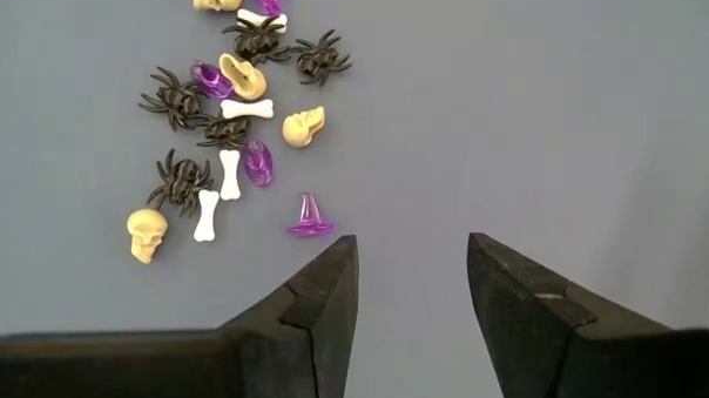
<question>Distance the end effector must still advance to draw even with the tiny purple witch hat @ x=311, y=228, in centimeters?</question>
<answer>Roughly 7.7cm.</answer>
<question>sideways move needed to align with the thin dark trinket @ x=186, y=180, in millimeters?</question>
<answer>103mm left.</answer>
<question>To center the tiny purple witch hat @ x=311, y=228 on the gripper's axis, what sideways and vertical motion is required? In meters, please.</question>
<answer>Move the gripper 0.042m left and 0.027m down.</answer>
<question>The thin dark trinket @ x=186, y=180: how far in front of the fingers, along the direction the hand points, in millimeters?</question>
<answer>81mm forward.</answer>
